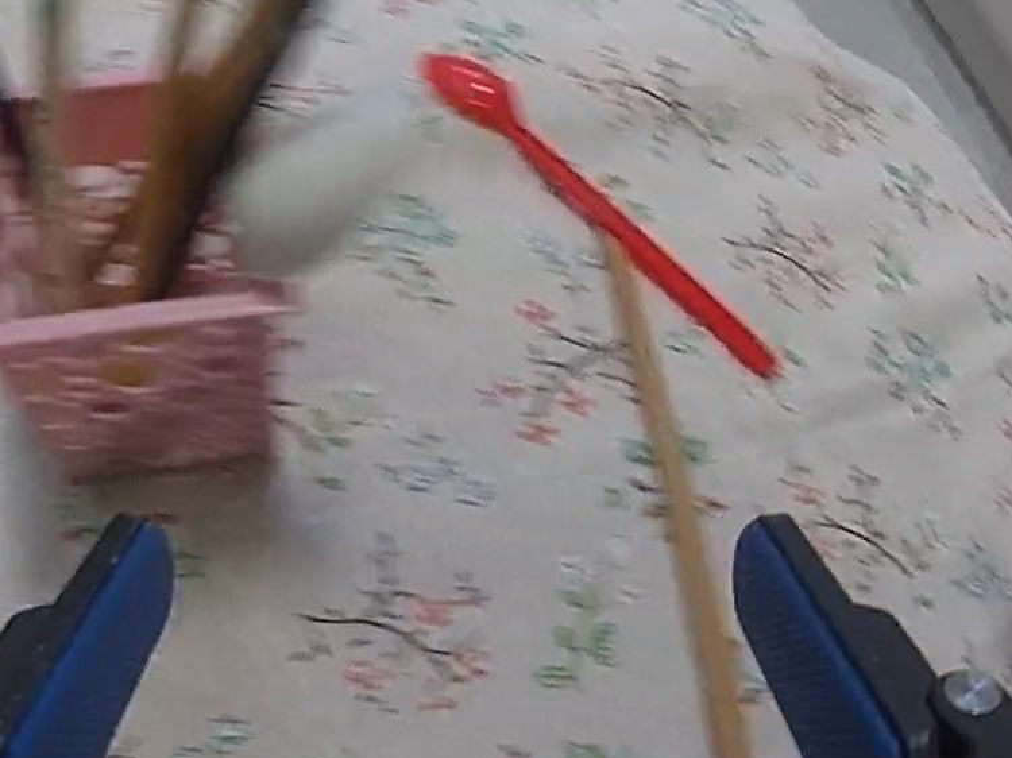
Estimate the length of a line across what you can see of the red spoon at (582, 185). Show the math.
Physical span ≈ 18.1 cm
Edges: (431, 54), (771, 350)
Apparent span = √((771 - 431)² + (350 - 54)²) = 451 px
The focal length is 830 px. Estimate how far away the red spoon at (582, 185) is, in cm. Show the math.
Distance = focal length × physical span / apparent span = 830 × 18.1 / 451 = 33.3 cm
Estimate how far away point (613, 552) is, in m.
0.25
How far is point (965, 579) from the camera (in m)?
0.26
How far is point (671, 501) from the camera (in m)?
0.26
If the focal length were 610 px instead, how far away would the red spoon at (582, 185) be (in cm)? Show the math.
Distance = focal length × physical span / apparent span = 610 × 18.1 / 451 = 24.5 cm
